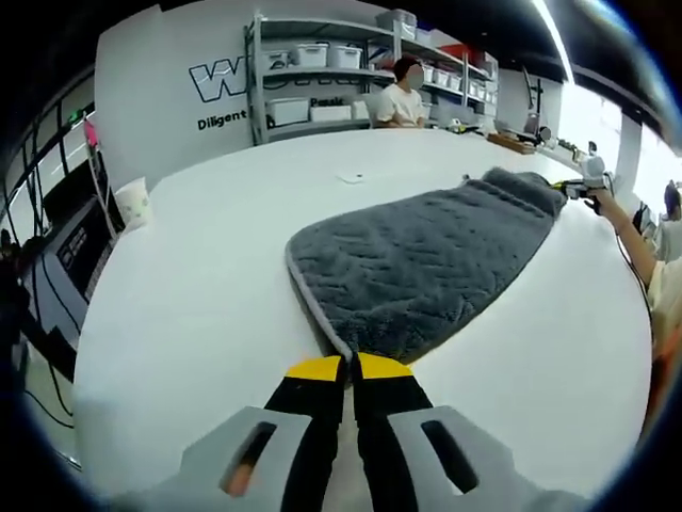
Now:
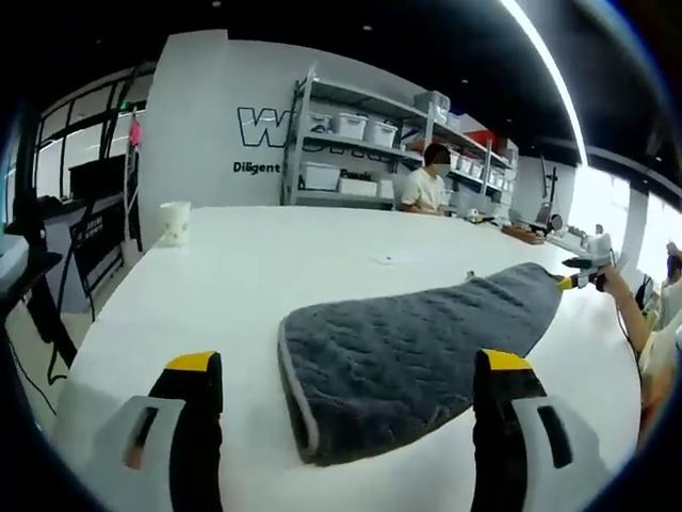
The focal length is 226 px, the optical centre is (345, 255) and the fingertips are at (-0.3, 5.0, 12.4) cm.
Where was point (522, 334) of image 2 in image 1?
[528, 232]
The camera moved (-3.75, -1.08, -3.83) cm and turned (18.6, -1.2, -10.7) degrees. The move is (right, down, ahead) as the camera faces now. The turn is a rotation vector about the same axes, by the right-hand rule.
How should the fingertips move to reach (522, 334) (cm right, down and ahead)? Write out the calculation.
Match in image 1: (528, 232)
Lens distortion: too large to triangulate
Estimated depth ≈ 21.7 cm
Right of the camera ≈ 23.5 cm
Down from the camera ≈ 10.5 cm
Offset = (right, down, depth) - fingertips = (23.5, 10.5, 21.7) - (-0.3, 5.0, 12.4) = (23.8, 5.5, 9.3) cm
Would the fingertips close on that exact spot? no
